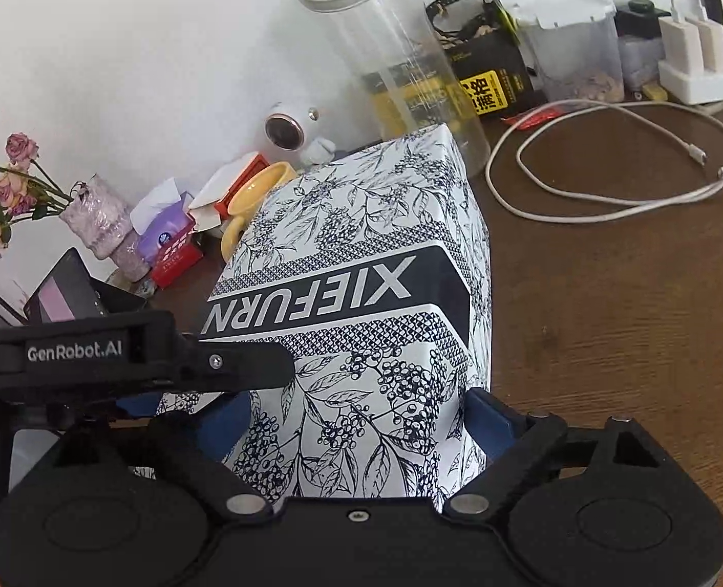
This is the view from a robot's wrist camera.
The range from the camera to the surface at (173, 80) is 45.8 cm.
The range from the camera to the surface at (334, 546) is 4.6 cm.
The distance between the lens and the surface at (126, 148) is 56.6 cm.
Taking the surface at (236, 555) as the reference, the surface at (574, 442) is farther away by 3.1 cm.
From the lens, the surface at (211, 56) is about 42.4 cm away.
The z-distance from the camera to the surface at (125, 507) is 4.7 cm.
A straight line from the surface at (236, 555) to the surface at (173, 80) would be 61.2 cm long.
